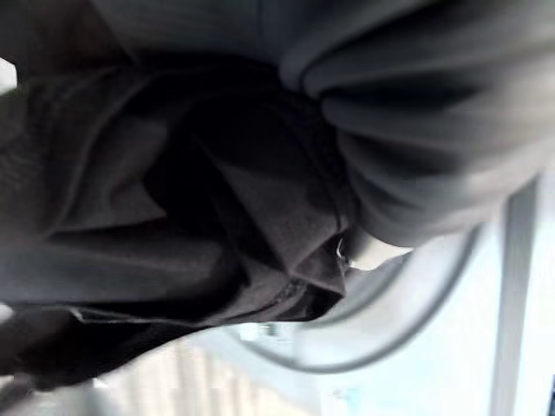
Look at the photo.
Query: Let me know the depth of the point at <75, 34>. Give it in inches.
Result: The camera is separated from the point at <75, 34> by 2.8 inches.
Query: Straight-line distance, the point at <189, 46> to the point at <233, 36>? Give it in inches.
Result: The actual distance between the point at <189, 46> and the point at <233, 36> is close to 0.5 inches.
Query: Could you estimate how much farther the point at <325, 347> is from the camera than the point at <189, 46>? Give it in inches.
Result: The distance from the camera to the point at <325, 347> minus the distance to the point at <189, 46> comes out to 9.8 inches.
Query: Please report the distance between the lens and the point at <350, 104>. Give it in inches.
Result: From the lens, the point at <350, 104> is about 2.4 inches away.
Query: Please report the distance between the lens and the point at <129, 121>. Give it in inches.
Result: Judging by eye, the point at <129, 121> is 2.6 inches from the camera.
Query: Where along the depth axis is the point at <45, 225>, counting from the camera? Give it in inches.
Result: The z-distance from the camera to the point at <45, 225> is 2.2 inches.
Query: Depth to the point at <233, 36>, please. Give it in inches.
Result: The distance between the lens and the point at <233, 36> is 2.5 inches.
